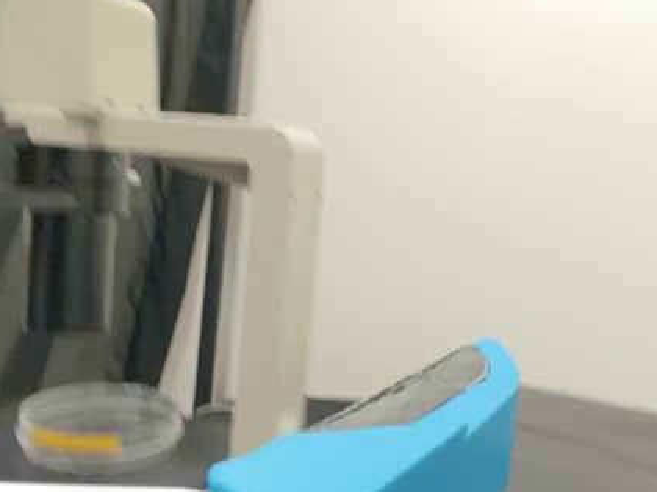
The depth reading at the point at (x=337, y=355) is 41.5 in.
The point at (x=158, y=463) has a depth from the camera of 17.0 in.
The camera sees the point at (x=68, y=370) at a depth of 42.5 in.
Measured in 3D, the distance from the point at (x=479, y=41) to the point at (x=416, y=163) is 7.1 in.
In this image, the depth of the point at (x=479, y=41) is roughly 37.0 in.
